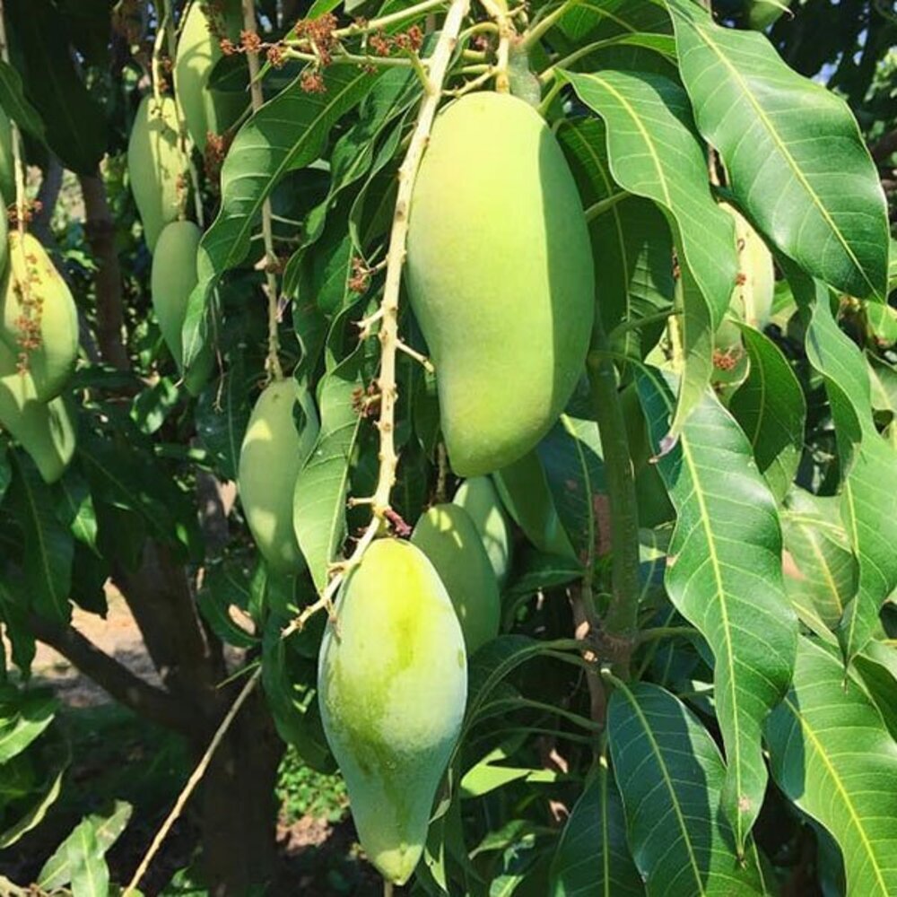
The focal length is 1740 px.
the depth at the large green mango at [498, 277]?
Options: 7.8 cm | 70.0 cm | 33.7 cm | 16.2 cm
70.0 cm
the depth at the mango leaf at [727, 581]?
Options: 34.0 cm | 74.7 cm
74.7 cm
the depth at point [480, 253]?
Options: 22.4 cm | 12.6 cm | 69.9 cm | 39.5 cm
69.9 cm
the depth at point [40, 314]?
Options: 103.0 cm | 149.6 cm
103.0 cm
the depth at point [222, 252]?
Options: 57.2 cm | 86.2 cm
86.2 cm
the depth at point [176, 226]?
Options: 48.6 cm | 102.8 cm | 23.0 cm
102.8 cm
